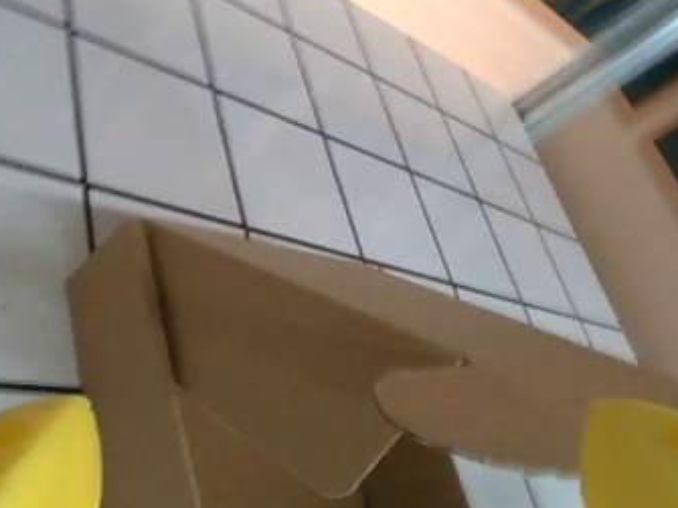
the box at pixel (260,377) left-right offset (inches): left: 0.9
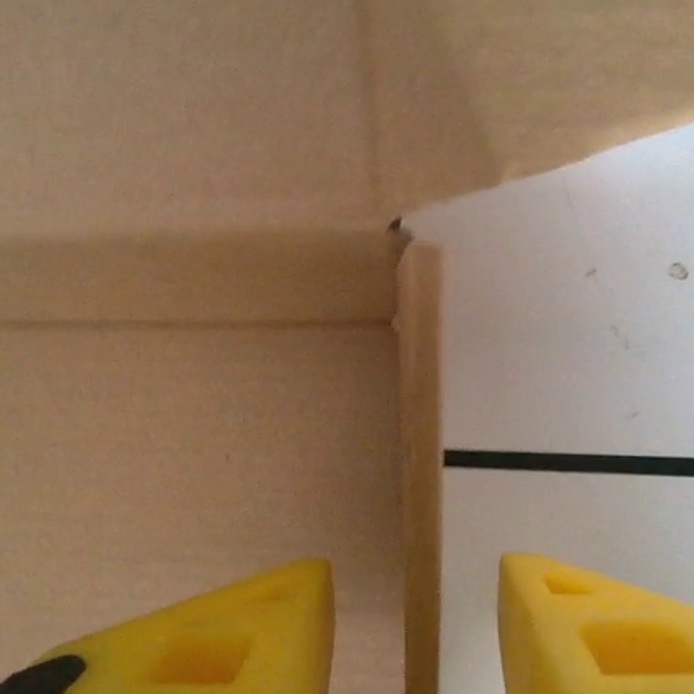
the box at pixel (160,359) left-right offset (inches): left: 2.3
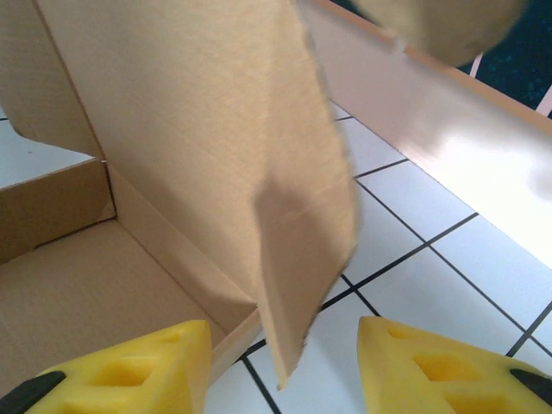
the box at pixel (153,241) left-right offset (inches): left: 3.4
